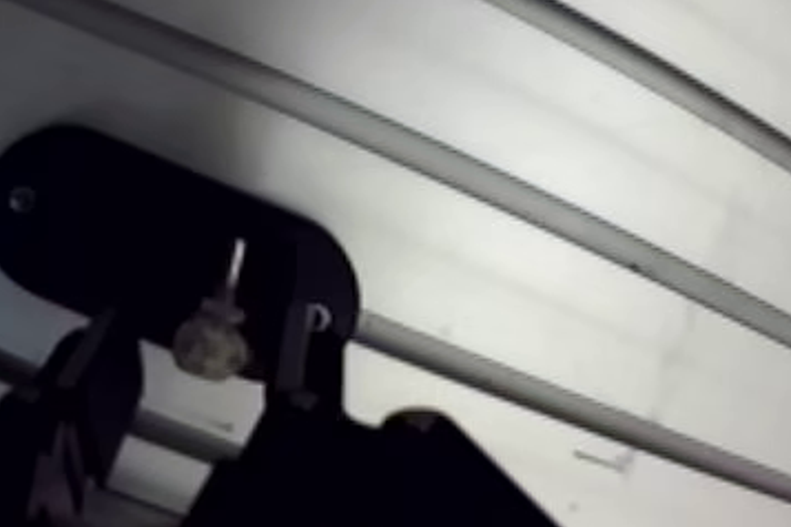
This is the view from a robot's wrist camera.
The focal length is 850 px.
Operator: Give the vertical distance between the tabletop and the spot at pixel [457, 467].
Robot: Its height is 116 millimeters.
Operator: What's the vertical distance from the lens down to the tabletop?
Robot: It's 222 millimeters up.
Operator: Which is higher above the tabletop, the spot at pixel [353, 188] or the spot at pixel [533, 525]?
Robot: It's the spot at pixel [533, 525].
